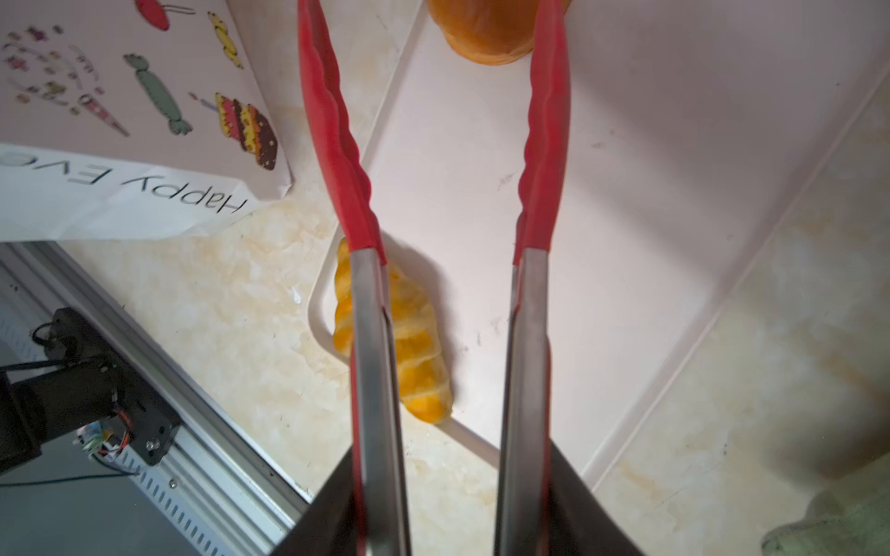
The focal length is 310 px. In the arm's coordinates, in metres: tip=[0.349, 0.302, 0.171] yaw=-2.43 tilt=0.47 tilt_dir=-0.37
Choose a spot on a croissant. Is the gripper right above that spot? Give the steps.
Croissant: pixel (424, 388)
Where the gripper would land: (449, 451)
Offset right in the image ≈ -0.049 m
Offset up in the image ≈ -0.036 m (measured parallel to the ground, though from here the point appears above the landing spot)
Image right, in the arm's axes = (cos(yaw), sin(yaw)) = (cos(-2.43), sin(-2.43)) = (-0.757, -0.653)
Image up, in the arm's axes = (-sin(yaw), cos(yaw)) = (0.653, -0.757)
Move = offset right · image right + offset up · image up = -0.049 · (-0.757, -0.653) + (-0.036) · (0.653, -0.757) = (0.014, 0.059) m
Goal = tip + move = (0.349, 0.302) + (0.014, 0.059) = (0.363, 0.361) m
Length of the move = √(0.014² + 0.059²) = 0.061 m
Lined up (within 0.02 m)? 0.061 ≥ 0.02, so no
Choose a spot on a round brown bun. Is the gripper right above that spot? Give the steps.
Round brown bun: pixel (486, 28)
Where the gripper would land: (449, 451)
Offset right in the image ≈ -0.005 m (measured parallel to the ground, though from here the point appears right of the landing spot)
Offset up in the image ≈ 0.190 m
Image right, in the arm's axes = (cos(yaw), sin(yaw)) = (cos(-2.43), sin(-2.43)) = (-0.757, -0.653)
Image up, in the arm's axes = (-sin(yaw), cos(yaw)) = (0.653, -0.757)
Move = offset right · image right + offset up · image up = -0.005 · (-0.757, -0.653) + 0.190 · (0.653, -0.757) = (0.128, -0.141) m
Goal = tip + move = (0.349, 0.302) + (0.128, -0.141) = (0.477, 0.161) m
Length of the move = √(0.128² + (-0.141)²) = 0.190 m
Lined up (within 0.02 m)? 0.190 ≥ 0.02, so no
